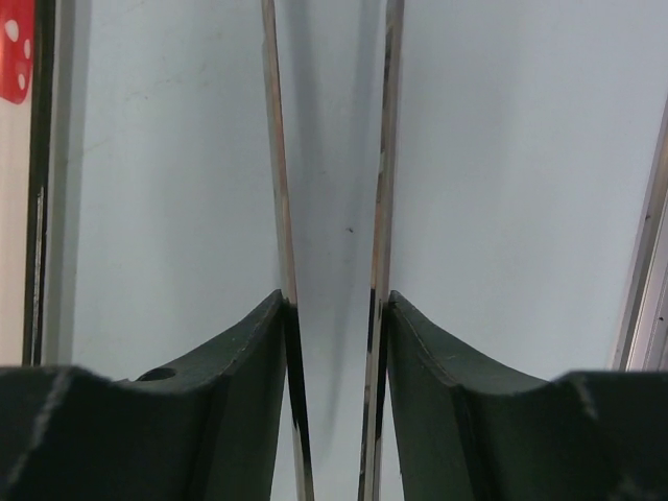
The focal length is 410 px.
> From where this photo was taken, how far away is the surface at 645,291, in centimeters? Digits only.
20.2
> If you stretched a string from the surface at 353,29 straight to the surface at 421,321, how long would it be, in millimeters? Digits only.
120
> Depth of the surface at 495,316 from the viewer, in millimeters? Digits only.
186
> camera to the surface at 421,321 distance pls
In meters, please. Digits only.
0.110
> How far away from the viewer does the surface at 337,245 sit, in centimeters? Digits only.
17.5
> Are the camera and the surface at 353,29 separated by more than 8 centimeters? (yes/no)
yes
